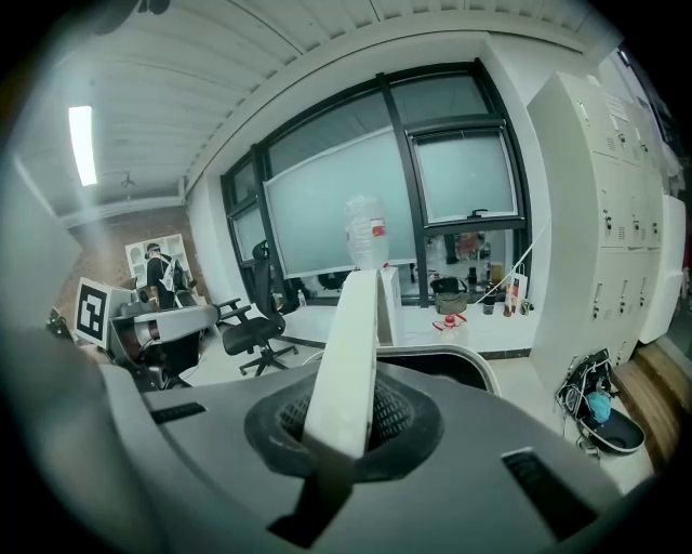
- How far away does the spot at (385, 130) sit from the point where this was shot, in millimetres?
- About 1130 millimetres.
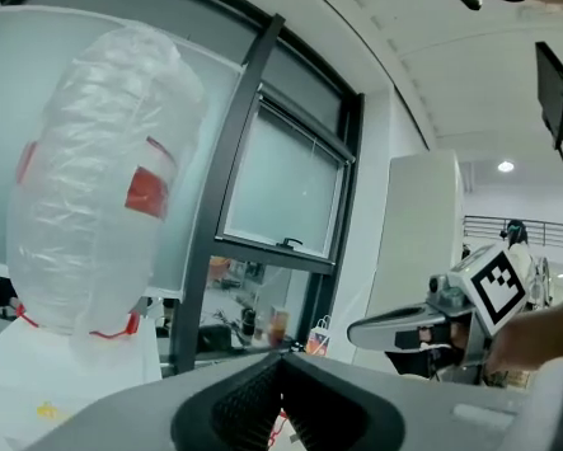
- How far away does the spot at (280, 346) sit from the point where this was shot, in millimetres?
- About 1217 millimetres.
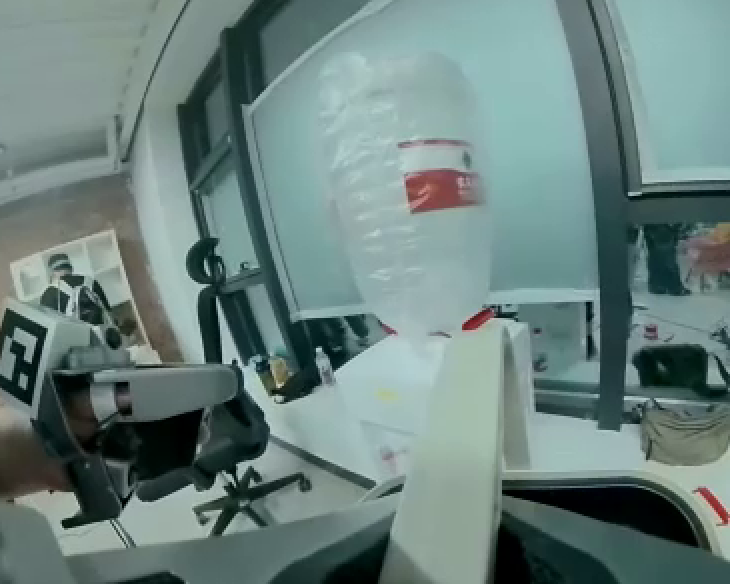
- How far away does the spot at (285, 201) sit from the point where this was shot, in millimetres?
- About 1671 millimetres.
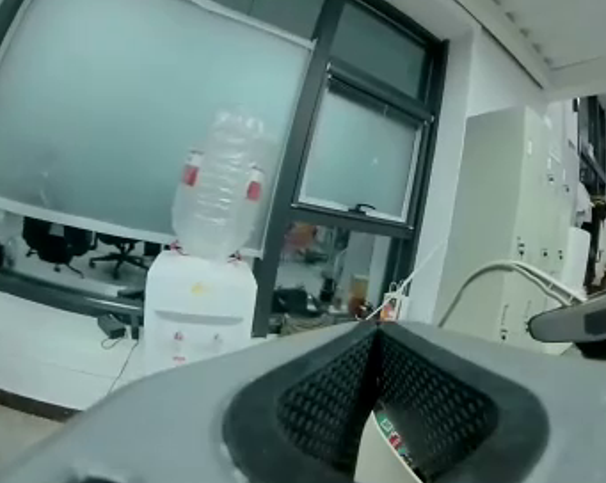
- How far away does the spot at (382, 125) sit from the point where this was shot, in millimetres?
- About 1561 millimetres.
